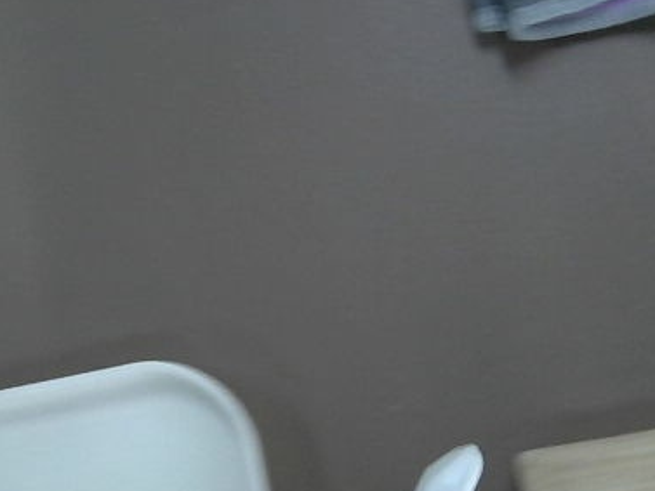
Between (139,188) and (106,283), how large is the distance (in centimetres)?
3.5

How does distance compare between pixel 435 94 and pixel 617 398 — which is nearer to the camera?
pixel 617 398

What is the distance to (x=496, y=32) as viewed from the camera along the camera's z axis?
0.262 m

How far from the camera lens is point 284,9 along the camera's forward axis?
10.92 inches

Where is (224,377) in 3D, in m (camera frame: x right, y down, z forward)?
(-0.034, 0.044, 0.267)

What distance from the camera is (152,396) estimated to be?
0.885 feet

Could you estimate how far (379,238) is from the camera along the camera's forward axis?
26.2cm

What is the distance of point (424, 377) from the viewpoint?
0.254 metres

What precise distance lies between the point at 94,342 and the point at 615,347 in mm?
172

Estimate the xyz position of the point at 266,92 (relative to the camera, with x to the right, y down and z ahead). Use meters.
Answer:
(-0.021, -0.052, 0.275)

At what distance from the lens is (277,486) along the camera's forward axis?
0.259 m

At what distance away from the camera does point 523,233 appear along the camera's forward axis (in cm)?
25.3

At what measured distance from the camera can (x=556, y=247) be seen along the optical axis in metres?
0.251

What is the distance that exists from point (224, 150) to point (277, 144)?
0.060ft

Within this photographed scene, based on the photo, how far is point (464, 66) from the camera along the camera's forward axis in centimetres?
26.3

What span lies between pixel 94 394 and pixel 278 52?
133 millimetres

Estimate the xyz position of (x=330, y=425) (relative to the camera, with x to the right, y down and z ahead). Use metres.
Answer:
(0.001, 0.059, 0.258)

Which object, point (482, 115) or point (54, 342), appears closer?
point (482, 115)

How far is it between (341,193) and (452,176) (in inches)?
1.44

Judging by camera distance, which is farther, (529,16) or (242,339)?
(242,339)

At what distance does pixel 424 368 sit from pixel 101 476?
11.6cm
